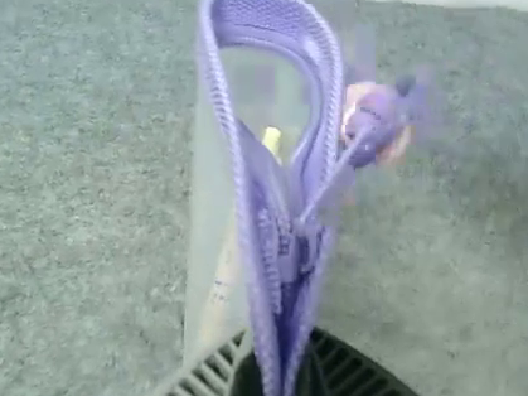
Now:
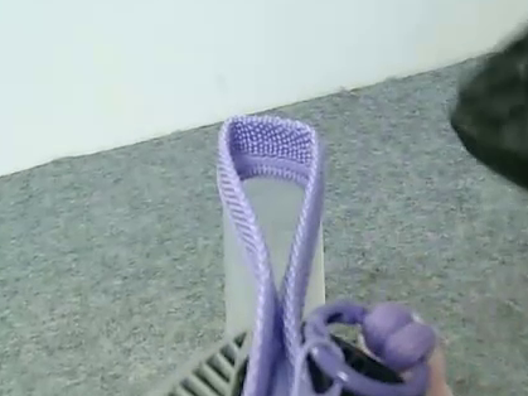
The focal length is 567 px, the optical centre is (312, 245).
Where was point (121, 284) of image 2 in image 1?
[77, 137]
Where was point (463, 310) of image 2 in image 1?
[408, 264]
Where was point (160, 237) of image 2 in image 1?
[129, 99]
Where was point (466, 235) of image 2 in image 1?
[432, 192]
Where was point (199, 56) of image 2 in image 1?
out of view
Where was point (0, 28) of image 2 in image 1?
out of view
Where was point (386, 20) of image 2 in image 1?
out of view
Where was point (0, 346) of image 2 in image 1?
out of view
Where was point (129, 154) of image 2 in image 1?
out of view
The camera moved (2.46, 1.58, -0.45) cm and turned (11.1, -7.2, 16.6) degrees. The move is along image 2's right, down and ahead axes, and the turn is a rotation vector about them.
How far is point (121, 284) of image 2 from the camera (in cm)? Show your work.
Match in image 1: (77, 137)
Lens distortion: small
Without the rotation = (77, 137) rotated by (-11.1, 7.2, -16.6) degrees = (153, 307)
Disparity in x = 153 - 121 = 32 px
Pixels from centre = 153 - 312 = -159 px
Depth = (focal length * move right - pixels from centre * move ahead) / disparity = (567 * 2.46 - (-159) * (-0.45)) / 32 = (1394.82 - 71.55) / 32 = 1323.27 / 32 = 41.4 cm
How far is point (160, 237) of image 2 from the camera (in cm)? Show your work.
Match in image 1: (129, 99)
Lens distortion: small
Without the rotation = (129, 99) rotated by (-11.1, 7.2, -16.6) degrees = (191, 258)
Disparity in x = 191 - 160 = 31 px
Pixels from centre = 191 - 312 = -121 px
Depth = (focal length * move right - pixels from centre * move ahead) / disparity = (567 * 2.46 - (-121) * (-0.45)) / 31 = (1394.82 - 54.45) / 31 = 1340.37 / 31 = 43.2 cm
